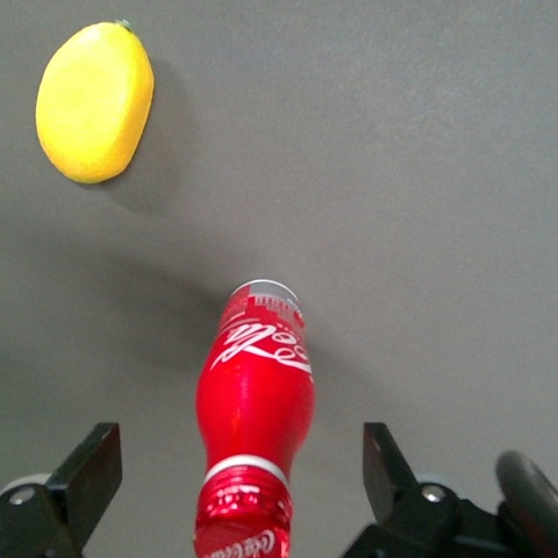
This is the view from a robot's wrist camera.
(1) How far should the hand move laterally to line up with the yellow lemon seen at 94,93? Give it in mm. No need to be exact.
Solution: Left 70 mm
(2) What translation, sideways and vertical only, points the jaws at the bottle seen at 255,386? Give it in mm. No need to be exact.
Solution: Right 7 mm; up 21 mm
(3) How much further along its pointing direction must the tool tip go to reach the level of the yellow lemon seen at 94,93? Give it in mm. No need to be exact.
Solution: 71 mm
